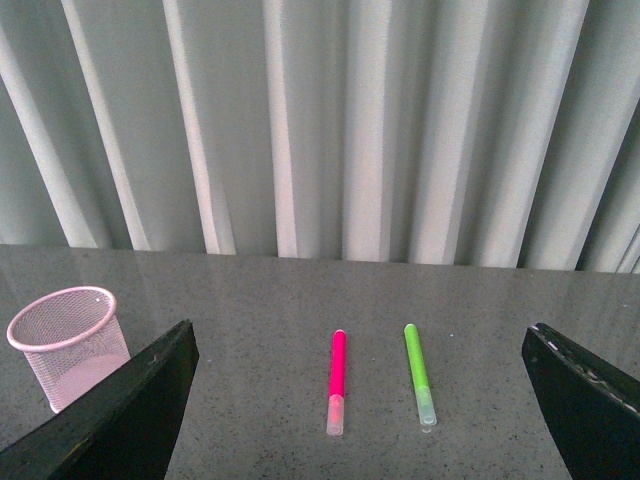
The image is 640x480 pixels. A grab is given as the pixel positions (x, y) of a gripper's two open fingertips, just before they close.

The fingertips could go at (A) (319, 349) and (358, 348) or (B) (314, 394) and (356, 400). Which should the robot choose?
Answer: A

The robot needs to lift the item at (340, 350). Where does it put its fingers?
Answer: [[323, 366], [354, 368]]

